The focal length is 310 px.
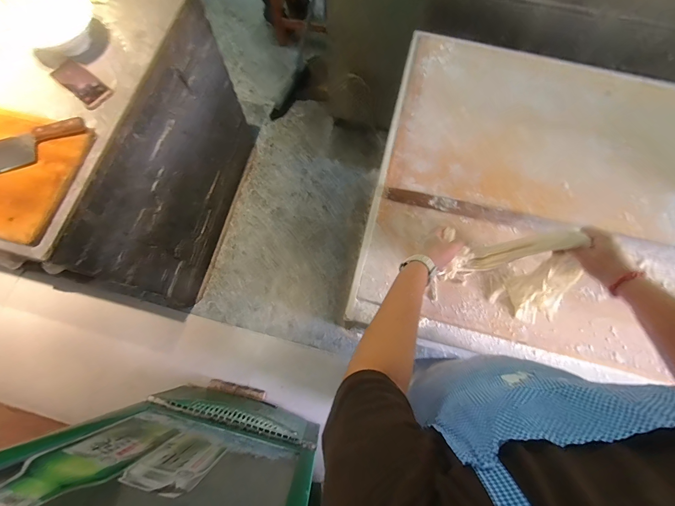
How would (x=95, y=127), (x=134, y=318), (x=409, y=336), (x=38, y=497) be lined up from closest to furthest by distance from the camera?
(x=409, y=336) → (x=38, y=497) → (x=95, y=127) → (x=134, y=318)

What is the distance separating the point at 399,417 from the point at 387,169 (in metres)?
0.601

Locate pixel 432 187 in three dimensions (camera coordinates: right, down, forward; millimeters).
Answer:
(238, -164, 766)

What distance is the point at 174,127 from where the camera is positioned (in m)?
1.016

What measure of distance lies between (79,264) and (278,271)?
79.9 cm

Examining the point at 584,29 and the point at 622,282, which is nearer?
the point at 622,282

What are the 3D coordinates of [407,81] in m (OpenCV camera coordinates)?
(0.194, -0.474, 0.846)

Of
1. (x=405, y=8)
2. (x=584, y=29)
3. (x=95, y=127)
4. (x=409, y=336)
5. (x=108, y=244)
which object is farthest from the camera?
(x=405, y=8)

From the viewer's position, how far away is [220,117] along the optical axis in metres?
1.304

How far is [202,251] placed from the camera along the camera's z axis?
1425 millimetres

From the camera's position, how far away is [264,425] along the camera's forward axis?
104.5cm

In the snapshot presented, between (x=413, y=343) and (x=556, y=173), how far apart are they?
0.670m

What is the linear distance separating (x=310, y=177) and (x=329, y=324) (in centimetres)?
77.2

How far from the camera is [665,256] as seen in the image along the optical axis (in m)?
0.733

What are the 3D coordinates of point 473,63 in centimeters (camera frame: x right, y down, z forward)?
(38.7, -53.9, 87.2)

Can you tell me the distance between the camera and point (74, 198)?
0.742 meters

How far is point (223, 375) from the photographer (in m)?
1.383

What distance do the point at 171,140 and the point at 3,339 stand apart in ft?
4.305

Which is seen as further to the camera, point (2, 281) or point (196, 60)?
point (2, 281)

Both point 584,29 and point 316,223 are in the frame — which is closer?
point 584,29

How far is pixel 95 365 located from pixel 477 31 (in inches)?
80.41

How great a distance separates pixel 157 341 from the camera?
1397 millimetres

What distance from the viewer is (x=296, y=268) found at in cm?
149.0
